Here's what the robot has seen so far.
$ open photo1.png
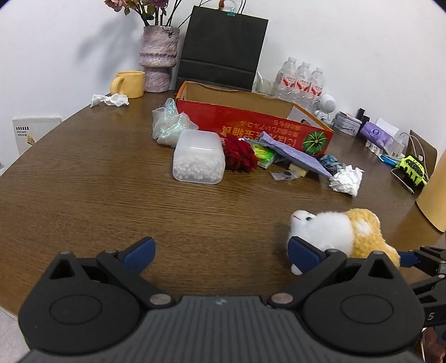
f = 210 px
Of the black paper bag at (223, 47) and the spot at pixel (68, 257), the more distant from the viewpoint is the black paper bag at (223, 47).
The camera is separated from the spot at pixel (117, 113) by 43 centimeters.
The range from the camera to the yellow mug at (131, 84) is 52 centimeters.
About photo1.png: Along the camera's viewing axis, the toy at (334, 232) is 17 centimeters out.
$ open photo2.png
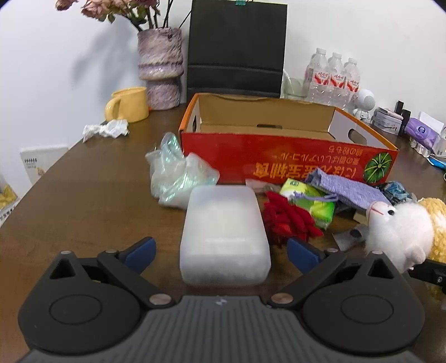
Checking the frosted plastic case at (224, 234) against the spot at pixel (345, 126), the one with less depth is the frosted plastic case at (224, 234).
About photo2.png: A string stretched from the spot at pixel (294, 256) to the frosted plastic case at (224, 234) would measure 5 centimeters.
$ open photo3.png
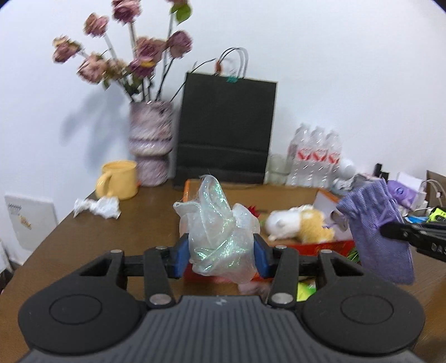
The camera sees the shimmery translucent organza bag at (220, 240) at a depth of 14 centimeters.
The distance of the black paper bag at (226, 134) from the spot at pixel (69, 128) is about 58 centimeters.
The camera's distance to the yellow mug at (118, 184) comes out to 46 centimeters.
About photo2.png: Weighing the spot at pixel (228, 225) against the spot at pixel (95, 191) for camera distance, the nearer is the spot at pixel (228, 225).
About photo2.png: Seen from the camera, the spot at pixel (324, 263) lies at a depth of 8 centimeters.
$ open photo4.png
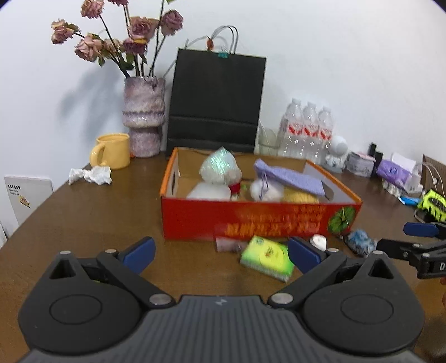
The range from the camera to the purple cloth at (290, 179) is 37 centimeters.
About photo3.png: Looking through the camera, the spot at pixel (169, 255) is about 11 centimeters away.
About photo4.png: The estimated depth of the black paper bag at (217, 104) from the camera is 54 centimeters.
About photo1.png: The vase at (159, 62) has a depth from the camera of 56 centimeters.
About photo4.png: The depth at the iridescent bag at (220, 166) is 35 centimeters.
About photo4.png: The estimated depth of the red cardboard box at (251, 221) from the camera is 28 centimeters.
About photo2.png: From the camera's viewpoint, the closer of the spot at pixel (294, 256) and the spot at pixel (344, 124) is the spot at pixel (294, 256).
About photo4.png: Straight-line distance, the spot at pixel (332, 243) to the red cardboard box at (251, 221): 16 centimeters.
